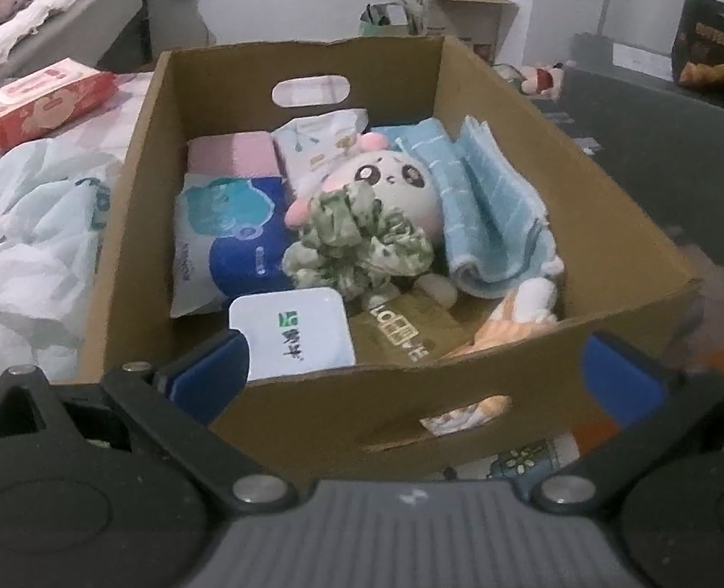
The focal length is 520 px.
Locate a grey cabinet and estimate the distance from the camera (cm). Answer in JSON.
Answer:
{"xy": [680, 137], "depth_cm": 88.5}

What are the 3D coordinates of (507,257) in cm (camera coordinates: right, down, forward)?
(9.6, -2.3, 33.7)

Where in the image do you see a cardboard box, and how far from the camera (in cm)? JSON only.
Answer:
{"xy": [554, 137], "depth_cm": 31.4}

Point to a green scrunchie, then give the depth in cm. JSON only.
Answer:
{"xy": [358, 249], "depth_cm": 31.5}

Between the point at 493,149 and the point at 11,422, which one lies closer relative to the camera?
the point at 11,422

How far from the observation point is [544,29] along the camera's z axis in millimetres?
1427

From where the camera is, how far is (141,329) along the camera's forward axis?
254mm

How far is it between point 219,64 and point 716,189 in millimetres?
1012

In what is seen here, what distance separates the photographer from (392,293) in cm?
32.7

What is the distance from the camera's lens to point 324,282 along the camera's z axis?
317 millimetres

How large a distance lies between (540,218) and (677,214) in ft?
2.986

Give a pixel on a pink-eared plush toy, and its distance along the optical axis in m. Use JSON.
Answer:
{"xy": [386, 182], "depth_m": 0.334}

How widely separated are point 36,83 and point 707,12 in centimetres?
112.9

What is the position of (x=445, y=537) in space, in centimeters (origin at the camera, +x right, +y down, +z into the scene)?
(0.8, 2.7, 5.3)

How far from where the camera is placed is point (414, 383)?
0.672 feet

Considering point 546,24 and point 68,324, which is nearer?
point 68,324

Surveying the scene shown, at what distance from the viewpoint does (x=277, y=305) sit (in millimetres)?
279

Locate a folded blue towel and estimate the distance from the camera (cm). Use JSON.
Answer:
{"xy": [491, 207], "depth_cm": 35.6}

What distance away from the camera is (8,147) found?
49.2cm

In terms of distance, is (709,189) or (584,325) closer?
(584,325)

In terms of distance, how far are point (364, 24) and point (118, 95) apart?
1304 mm

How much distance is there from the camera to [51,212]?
0.845ft
